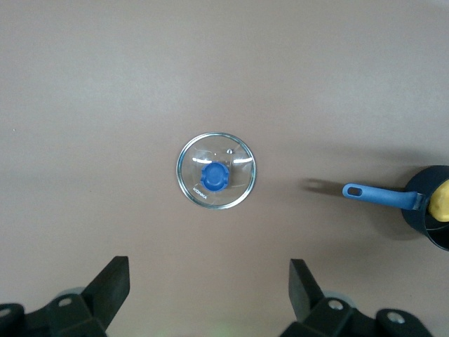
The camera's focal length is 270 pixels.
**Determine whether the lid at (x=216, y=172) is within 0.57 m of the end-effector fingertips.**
yep

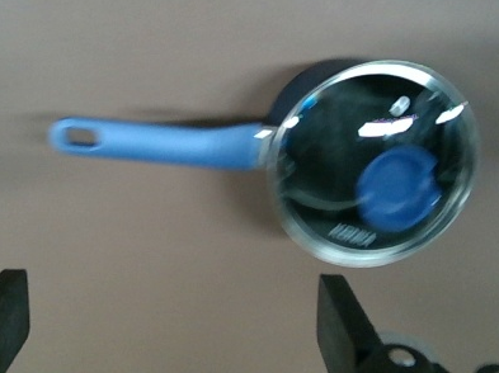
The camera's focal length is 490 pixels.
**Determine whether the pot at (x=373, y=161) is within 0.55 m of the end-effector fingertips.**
yep

